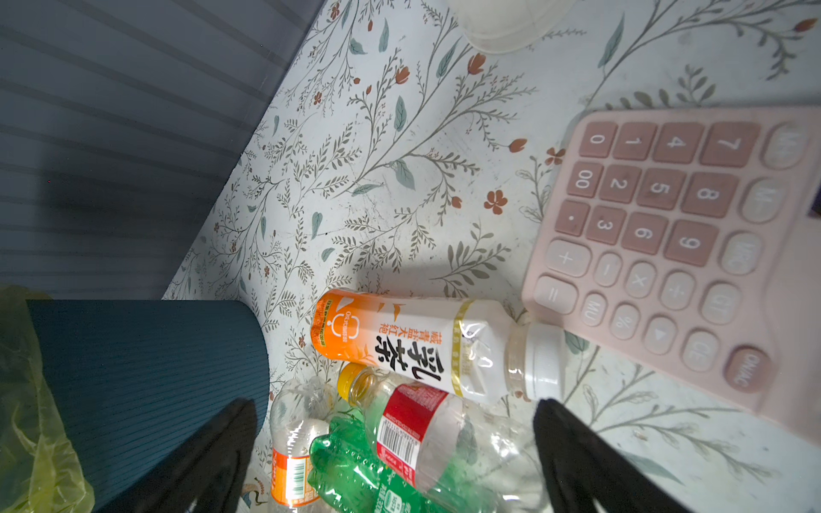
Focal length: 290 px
Which way, right or left in the camera's view, would the green bottle @ (352, 479) move if kicked on the side turned toward the pink calculator?
[a] right
[b] left

[b] left

If the pink calculator were pushed sideways toward the image's middle, would it go left or right?
[a] left
[b] right

[a] left

If this photo were flipped upside down, would the green bottle @ (352, 479) appear below the pink calculator?
[a] no
[b] yes

[a] no

